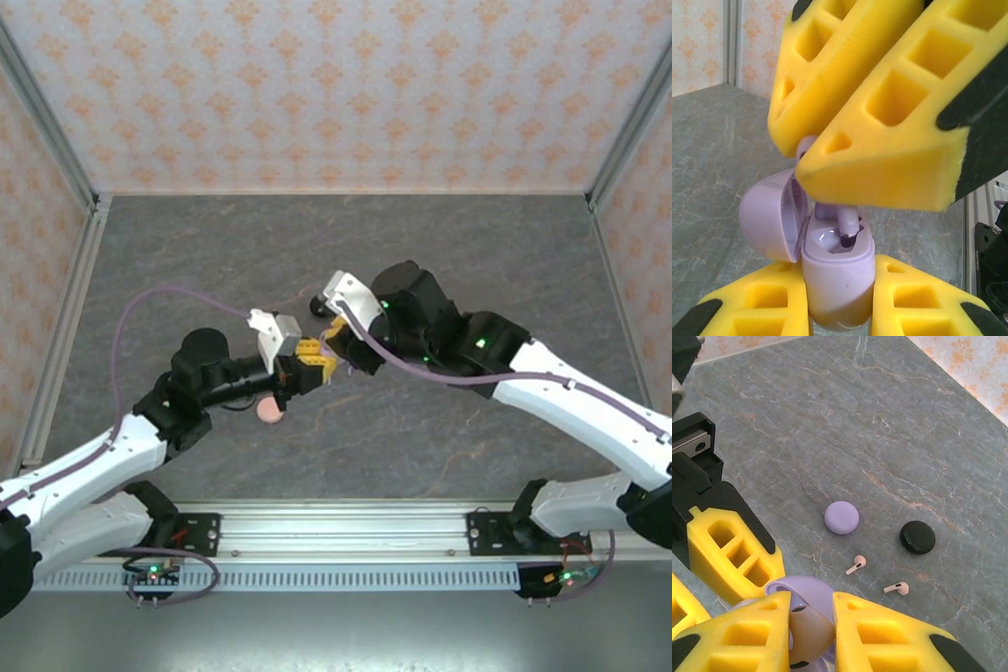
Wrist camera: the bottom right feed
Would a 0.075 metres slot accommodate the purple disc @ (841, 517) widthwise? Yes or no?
yes
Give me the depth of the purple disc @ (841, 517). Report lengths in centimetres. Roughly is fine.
38 centimetres
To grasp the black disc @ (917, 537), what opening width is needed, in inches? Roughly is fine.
2 inches
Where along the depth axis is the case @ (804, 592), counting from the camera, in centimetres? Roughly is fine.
10 centimetres
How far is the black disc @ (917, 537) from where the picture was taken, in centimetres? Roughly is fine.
38 centimetres
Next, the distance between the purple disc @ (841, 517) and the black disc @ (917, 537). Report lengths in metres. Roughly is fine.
0.11 metres
